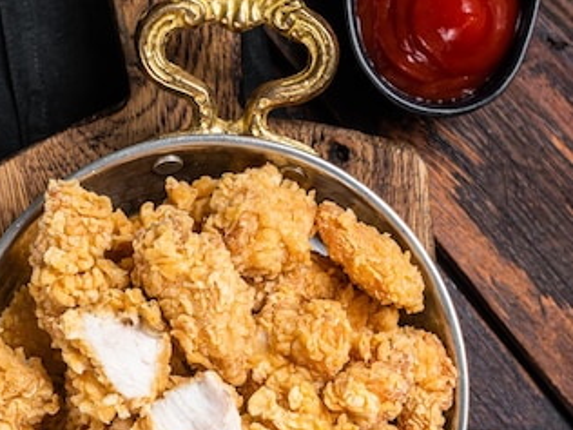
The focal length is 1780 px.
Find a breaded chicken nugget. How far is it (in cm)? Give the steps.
Pixel: (196, 293)
Edge pixels: (156, 216), (243, 381)
Size in the image = sqrt((243 - 156)**2 + (381 - 216)**2) = 187 px
Physical size ~ 6.2 cm
Distance from the camera = focal length * physical size / size in the image = 1780 * 6.2 / 187 = 59.0 cm
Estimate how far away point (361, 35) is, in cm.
67.2
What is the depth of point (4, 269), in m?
0.653
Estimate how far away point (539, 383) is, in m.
0.724
